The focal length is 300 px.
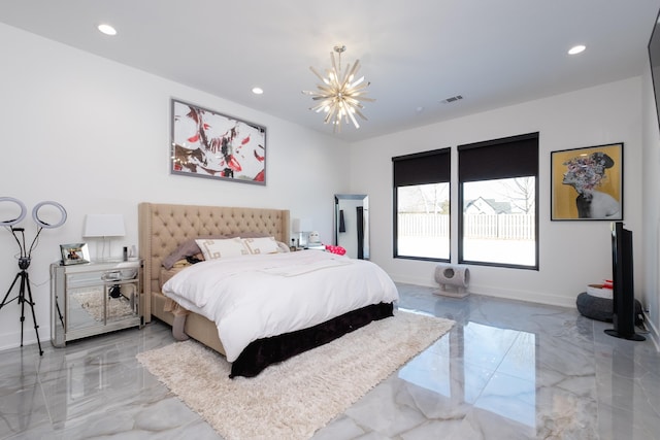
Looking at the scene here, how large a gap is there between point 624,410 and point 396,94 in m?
3.90

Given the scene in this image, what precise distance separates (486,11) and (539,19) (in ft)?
1.74

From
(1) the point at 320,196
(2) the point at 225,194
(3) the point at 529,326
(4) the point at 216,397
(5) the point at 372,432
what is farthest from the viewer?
(1) the point at 320,196

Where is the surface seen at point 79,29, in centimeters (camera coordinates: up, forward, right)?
(183, 286, -240)

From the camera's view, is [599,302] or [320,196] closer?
[599,302]

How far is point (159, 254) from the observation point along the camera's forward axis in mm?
3660

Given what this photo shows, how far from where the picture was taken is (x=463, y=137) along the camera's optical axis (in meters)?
5.17

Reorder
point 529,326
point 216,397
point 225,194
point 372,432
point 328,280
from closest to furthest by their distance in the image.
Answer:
point 372,432 → point 216,397 → point 328,280 → point 529,326 → point 225,194

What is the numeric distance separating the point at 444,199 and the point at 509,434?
437cm

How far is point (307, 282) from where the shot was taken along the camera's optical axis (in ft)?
8.80

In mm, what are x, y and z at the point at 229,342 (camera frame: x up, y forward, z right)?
(-893, 2166, -732)

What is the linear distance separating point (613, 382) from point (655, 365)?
0.65 metres

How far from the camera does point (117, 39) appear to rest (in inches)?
119

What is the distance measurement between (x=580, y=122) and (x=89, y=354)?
20.8ft

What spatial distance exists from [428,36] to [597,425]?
3293 mm

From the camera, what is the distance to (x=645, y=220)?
3.58 meters

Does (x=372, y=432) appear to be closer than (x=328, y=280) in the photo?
Yes

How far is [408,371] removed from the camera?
237cm

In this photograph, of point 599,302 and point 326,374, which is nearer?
point 326,374

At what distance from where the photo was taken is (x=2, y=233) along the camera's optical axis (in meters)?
2.80

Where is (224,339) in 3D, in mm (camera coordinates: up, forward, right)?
(-875, 2178, -773)

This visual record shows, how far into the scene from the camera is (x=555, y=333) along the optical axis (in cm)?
318

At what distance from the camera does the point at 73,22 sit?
109 inches
